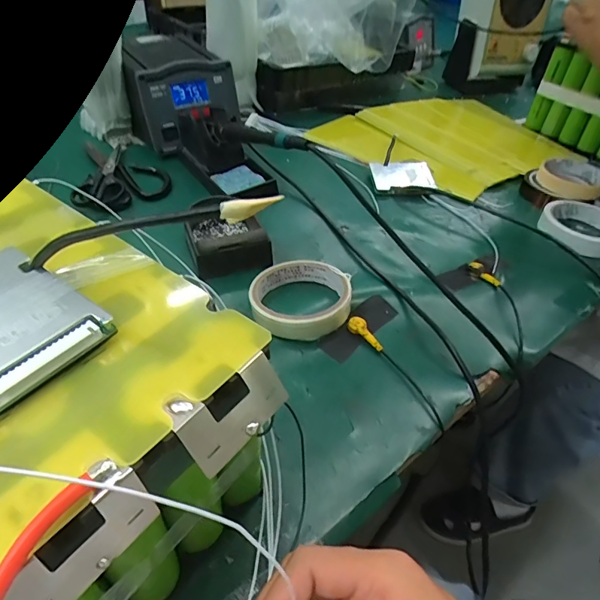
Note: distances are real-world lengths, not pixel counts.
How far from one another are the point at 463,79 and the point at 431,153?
1.587 feet

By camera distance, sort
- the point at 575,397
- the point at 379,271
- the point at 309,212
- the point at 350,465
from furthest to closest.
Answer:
the point at 575,397
the point at 309,212
the point at 379,271
the point at 350,465

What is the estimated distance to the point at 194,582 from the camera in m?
0.250

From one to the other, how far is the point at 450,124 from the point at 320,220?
15.60 inches

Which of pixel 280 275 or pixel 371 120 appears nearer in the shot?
pixel 280 275

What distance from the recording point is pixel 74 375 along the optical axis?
180 mm

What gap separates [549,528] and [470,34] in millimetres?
1073

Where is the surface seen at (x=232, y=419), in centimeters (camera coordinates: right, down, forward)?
(-2.7, 4.9, 18.0)

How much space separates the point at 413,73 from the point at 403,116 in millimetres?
295

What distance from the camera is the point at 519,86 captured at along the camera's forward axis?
38.92 inches

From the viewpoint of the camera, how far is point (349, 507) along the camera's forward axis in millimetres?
287

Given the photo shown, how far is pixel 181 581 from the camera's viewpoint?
0.248m

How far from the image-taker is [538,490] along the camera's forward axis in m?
0.872

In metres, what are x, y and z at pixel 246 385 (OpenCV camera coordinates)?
(-0.023, 0.036, 0.186)

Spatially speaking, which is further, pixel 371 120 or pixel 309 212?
pixel 371 120

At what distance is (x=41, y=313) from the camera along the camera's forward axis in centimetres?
18.7

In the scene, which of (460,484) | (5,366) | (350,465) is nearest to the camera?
(5,366)

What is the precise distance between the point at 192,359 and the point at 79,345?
0.149ft

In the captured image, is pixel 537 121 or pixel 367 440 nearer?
pixel 367 440

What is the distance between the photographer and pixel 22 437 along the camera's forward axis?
0.159 metres

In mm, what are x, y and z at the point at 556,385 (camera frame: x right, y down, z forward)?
(389, 130, 674)

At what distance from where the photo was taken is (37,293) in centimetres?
19.5

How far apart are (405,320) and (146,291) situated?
0.256 meters
